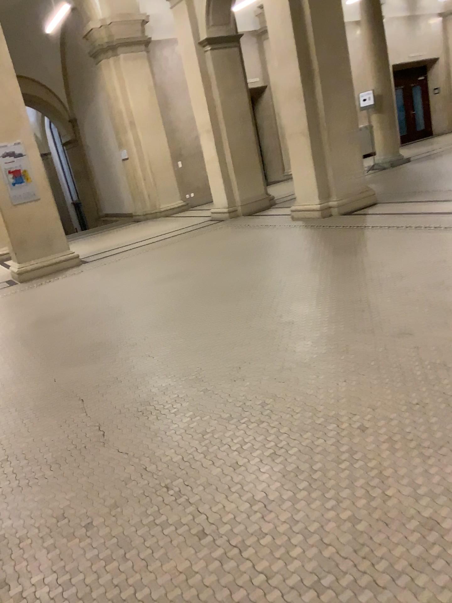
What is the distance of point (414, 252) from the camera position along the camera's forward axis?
466cm

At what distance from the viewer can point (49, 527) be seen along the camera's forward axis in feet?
6.80

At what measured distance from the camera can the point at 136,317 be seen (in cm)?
464

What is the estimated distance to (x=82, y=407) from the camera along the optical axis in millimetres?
3107

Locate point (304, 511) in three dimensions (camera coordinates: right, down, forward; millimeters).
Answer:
(293, 805, 1857)

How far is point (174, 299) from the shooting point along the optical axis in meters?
4.96

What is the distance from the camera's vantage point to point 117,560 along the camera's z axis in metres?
1.82

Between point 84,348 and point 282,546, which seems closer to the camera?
point 282,546

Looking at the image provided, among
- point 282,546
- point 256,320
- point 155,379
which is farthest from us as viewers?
point 256,320

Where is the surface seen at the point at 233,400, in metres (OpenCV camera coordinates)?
(0.05, 0.59, 2.77)

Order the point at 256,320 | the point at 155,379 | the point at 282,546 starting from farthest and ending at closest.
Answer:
the point at 256,320 > the point at 155,379 > the point at 282,546

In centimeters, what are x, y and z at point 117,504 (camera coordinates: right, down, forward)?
(-45, 89, 212)

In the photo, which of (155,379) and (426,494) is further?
(155,379)

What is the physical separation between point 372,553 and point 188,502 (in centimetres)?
76

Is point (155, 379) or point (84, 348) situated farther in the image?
point (84, 348)

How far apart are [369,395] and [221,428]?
0.77 m

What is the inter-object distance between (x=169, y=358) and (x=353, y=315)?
4.44 ft

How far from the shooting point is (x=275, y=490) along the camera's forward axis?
6.56 ft

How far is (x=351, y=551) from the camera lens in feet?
5.39

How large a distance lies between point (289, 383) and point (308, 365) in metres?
0.24

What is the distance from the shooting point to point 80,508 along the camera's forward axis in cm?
214

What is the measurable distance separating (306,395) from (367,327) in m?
0.92

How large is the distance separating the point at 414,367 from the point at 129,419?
5.24 ft
